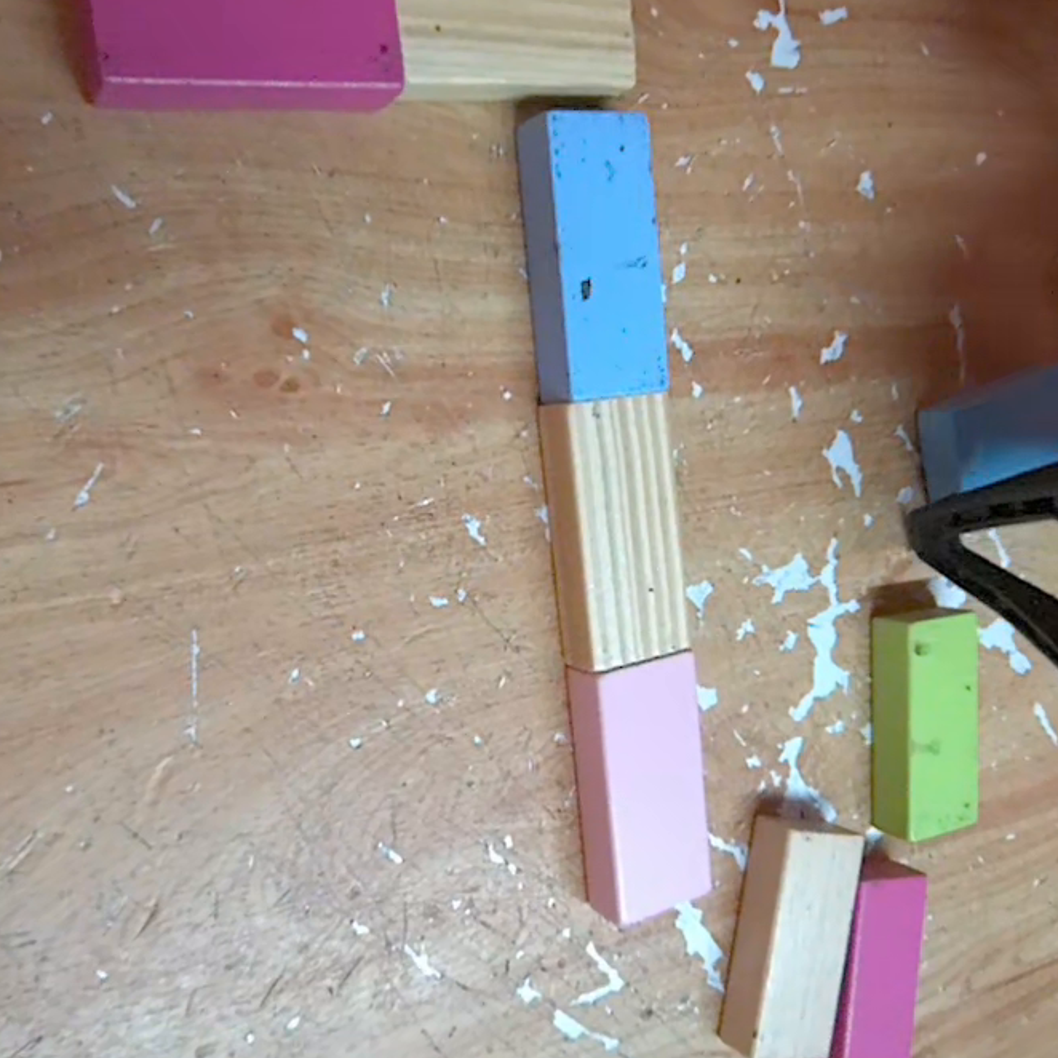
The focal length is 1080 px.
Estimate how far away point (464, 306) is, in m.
0.246
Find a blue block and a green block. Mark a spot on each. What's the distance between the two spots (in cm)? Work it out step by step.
Blue block: pixel (590, 195), depth ≈ 24.4 cm
Green block: pixel (919, 641), depth ≈ 30.6 cm
Difference in the image plane ≈ 14.0 cm
Depth difference = 30.6 - 24.4 = 6.2 cm
Straight-line distance = sqrt(difference in the image plane^2 + depth difference^2) = sqrt(14.0^2 + 6.2^2) = 15.3 cm
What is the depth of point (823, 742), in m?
0.312
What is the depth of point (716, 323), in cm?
28.2
